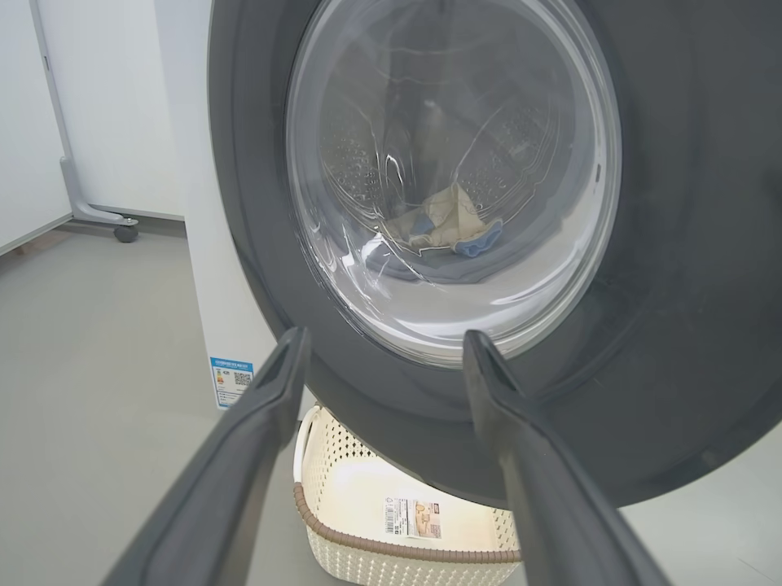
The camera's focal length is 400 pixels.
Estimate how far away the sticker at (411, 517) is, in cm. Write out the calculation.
True size ≈ 7.6 cm
Endpoints: (385, 515), (440, 520)
Apparent size = √((440 - 385)² + (520 - 515)²) = 55 px
Depth = focal length × true size / apparent size = 400 × 7.6 / 55 = 55.3 cm
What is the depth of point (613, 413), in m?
0.212
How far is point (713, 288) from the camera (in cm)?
17.5
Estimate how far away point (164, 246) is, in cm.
115.5
